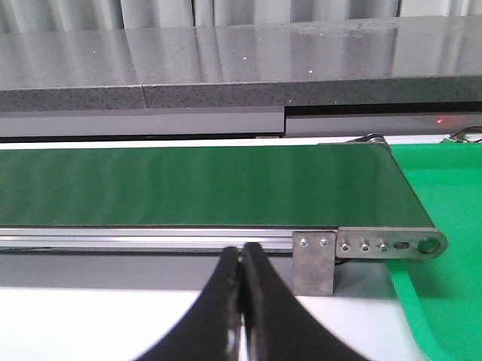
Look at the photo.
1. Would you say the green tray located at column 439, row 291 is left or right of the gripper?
right
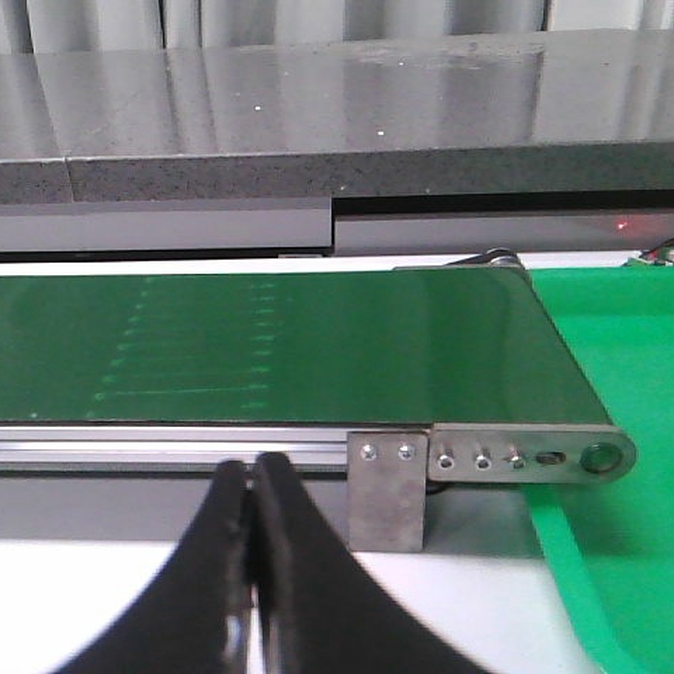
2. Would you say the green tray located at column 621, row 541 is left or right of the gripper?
right
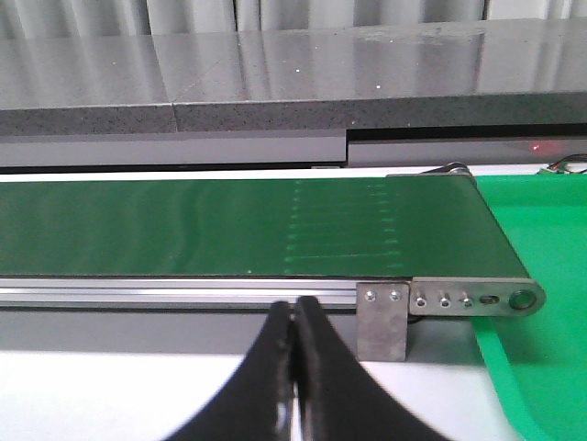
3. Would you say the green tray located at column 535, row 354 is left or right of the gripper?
right
